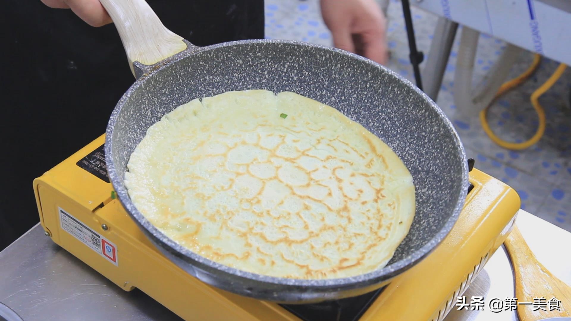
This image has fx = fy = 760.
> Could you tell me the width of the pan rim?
23.8 cm
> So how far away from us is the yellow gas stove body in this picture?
60.6 cm
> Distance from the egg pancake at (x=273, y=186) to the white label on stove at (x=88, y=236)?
16.4 cm
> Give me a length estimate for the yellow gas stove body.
36.3 cm
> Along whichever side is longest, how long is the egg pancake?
24.2 cm
